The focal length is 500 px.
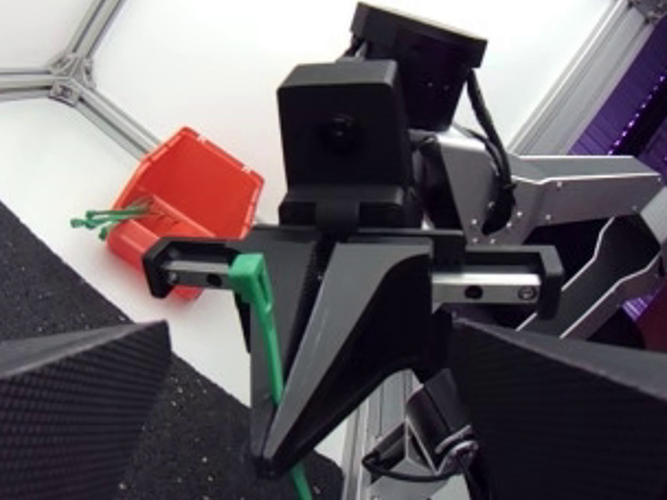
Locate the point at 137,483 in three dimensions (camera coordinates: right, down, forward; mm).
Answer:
(-146, 183, 331)

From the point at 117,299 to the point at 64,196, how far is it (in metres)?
0.18

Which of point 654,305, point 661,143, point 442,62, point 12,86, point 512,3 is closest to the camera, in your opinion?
point 442,62

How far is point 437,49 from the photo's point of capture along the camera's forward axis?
0.22 metres

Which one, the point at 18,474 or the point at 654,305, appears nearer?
the point at 18,474

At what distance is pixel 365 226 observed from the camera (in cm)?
18.2

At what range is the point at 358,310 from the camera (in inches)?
5.59

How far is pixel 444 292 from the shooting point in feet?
0.58

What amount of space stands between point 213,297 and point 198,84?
376 mm

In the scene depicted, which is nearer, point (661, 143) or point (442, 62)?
point (442, 62)

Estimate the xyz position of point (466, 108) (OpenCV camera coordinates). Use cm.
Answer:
(21.1, -21.9, 74.2)

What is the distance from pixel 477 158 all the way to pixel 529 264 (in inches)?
3.67

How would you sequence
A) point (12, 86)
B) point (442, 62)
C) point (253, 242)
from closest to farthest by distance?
point (253, 242), point (442, 62), point (12, 86)

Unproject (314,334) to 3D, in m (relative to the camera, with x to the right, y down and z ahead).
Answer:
(-0.005, 0.024, 0.138)

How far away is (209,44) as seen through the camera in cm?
75.4

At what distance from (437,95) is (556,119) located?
579 millimetres

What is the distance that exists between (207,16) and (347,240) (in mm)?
708

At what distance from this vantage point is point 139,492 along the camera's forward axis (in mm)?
325

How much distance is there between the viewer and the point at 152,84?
784 mm

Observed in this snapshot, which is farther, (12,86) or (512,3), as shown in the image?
(512,3)

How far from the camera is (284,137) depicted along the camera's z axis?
0.600 ft

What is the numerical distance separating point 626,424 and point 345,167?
0.493 ft

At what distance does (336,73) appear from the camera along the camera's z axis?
0.566ft
